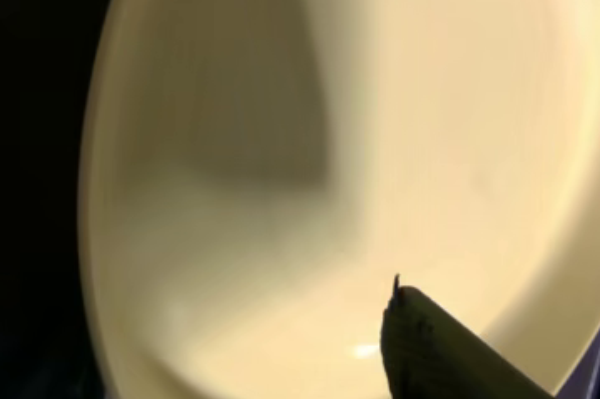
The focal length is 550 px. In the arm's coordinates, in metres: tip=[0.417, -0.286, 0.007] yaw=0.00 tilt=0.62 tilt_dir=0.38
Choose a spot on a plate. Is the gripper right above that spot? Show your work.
Plate: at (391, 75)
Going straight down, the gripper lands at: (195, 284)
Gap right in the image: about 0.051 m
Gap up in the image: about 0.038 m
Image right, in the arm's axes = (cos(yaw), sin(yaw)) = (cos(0.00), sin(0.00)) = (1.000, 0.000)
Image up, in the arm's axes = (-sin(yaw), cos(yaw)) = (0.000, 1.000)
Move = gap right * image right + gap up * image up = 0.051 * (1.000, 0.000) + 0.038 * (0.000, 1.000) = (0.051, 0.038) m
Goal = tip + move = (0.417, -0.286) + (0.051, 0.038) = (0.468, -0.248) m
Length of the move = sqrt(0.051^2 + 0.038^2) = 0.064 m
Lined up (within 0.02 m)? 0.064 >= 0.02, so no
